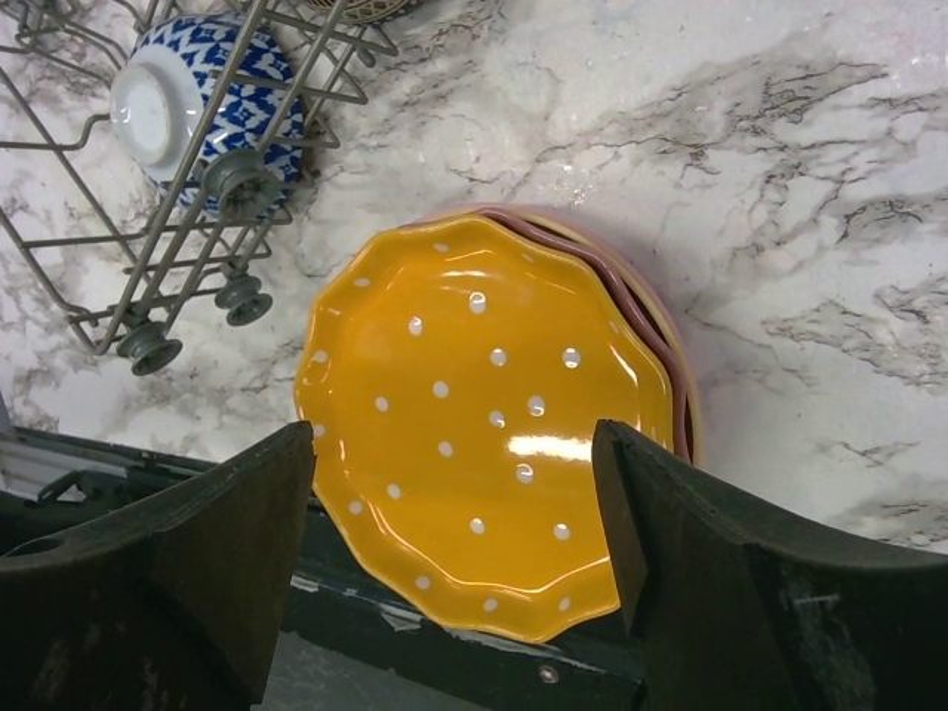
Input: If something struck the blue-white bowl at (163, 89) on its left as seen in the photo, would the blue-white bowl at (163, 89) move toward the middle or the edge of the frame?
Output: the middle
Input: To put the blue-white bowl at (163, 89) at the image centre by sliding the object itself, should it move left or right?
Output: right
